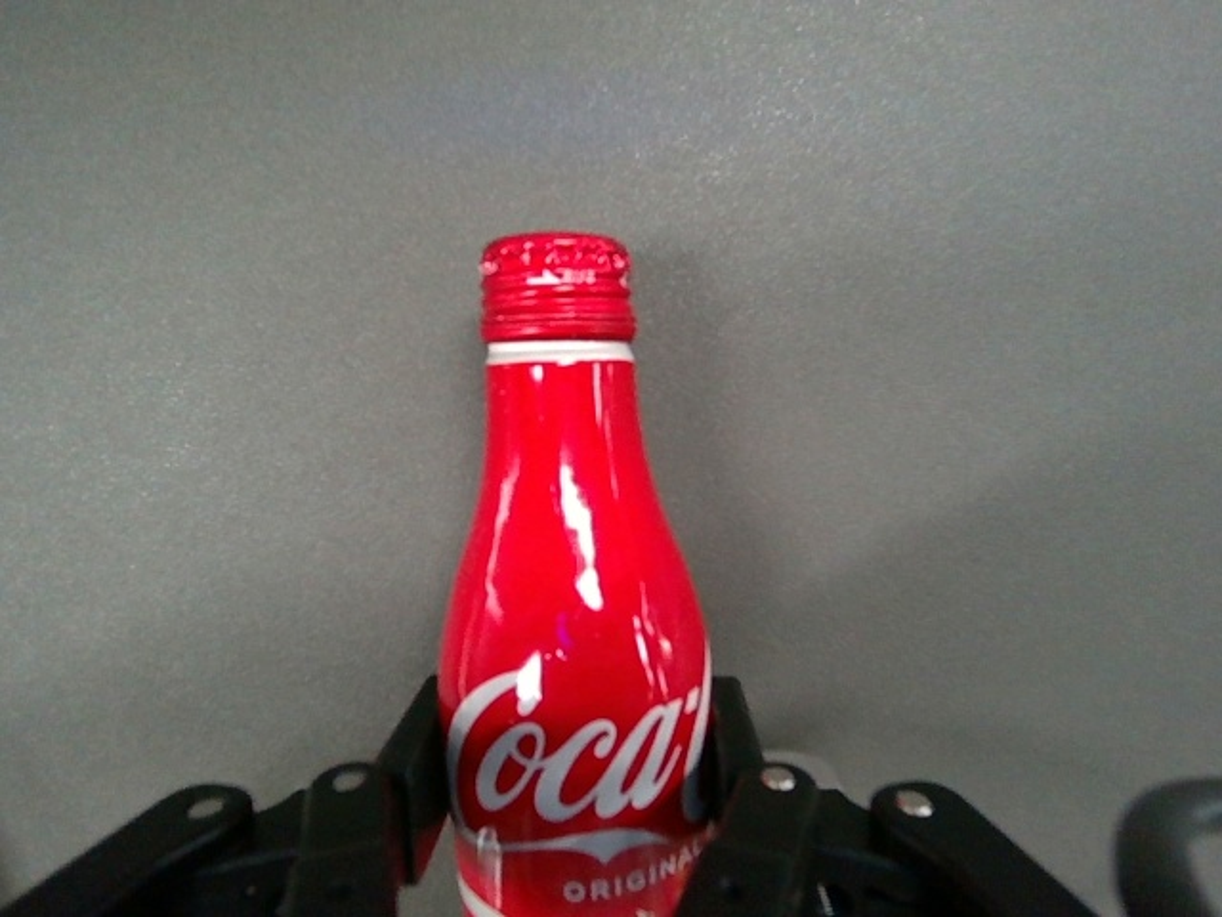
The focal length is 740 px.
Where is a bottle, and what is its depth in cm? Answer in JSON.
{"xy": [575, 644], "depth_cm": 11.7}
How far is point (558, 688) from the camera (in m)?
0.117
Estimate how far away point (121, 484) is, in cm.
16.1
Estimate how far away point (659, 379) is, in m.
0.162
